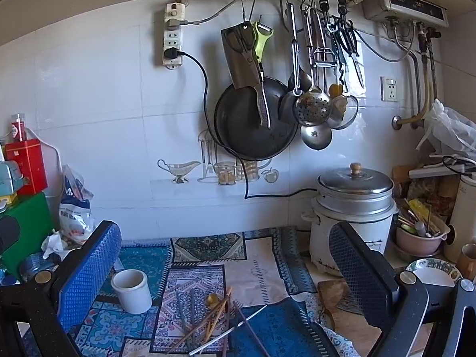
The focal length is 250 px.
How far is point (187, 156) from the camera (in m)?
0.751
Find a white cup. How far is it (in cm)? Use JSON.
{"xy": [129, 283], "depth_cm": 54.3}
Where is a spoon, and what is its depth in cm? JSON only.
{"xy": [316, 137], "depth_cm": 67.4}
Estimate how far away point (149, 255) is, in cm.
78.2
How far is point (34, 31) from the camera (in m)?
0.646
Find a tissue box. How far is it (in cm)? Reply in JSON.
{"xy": [10, 176], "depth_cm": 56.1}
